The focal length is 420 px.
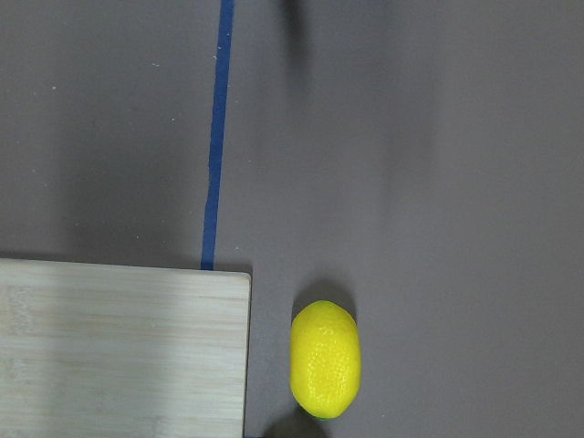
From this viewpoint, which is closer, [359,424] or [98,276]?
[98,276]

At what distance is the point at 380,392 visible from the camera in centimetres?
34.2

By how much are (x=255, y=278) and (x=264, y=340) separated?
5.1cm

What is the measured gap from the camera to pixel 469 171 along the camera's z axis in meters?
0.330

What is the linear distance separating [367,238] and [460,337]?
0.111m

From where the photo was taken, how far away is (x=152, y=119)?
320mm

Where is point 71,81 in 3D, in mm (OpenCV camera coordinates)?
(-166, -102, 316)

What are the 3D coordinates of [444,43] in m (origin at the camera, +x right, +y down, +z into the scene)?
(0.115, -0.133, 0.321)

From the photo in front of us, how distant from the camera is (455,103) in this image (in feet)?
1.066

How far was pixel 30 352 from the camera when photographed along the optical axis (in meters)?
0.318

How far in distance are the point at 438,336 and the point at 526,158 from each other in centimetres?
15.7

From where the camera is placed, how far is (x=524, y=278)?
13.32 inches

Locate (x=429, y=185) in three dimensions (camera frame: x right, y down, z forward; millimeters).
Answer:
(106, -25, 330)

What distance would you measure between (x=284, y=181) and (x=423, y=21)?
0.526ft

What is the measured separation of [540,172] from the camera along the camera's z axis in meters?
0.331

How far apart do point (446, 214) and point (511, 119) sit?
0.089 metres

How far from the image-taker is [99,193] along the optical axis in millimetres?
324

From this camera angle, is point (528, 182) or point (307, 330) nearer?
point (307, 330)

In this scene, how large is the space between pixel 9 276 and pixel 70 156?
3.92 inches

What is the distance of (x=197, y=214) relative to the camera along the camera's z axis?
327mm

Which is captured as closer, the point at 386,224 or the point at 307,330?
the point at 307,330
